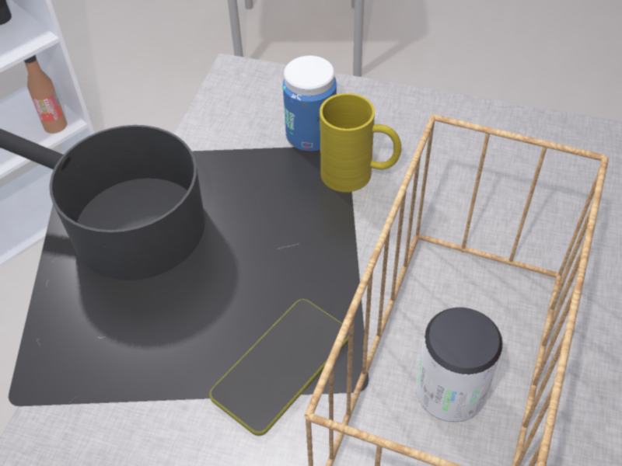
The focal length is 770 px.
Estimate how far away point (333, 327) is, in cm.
86.4
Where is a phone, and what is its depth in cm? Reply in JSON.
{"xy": [277, 367], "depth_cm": 83.3}
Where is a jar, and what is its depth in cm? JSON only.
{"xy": [306, 99], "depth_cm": 97.2}
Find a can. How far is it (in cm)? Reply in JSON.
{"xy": [457, 363], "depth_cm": 71.8}
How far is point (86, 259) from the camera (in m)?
0.915
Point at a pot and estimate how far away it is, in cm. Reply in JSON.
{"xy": [124, 197], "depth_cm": 99.8}
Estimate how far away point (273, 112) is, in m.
1.100
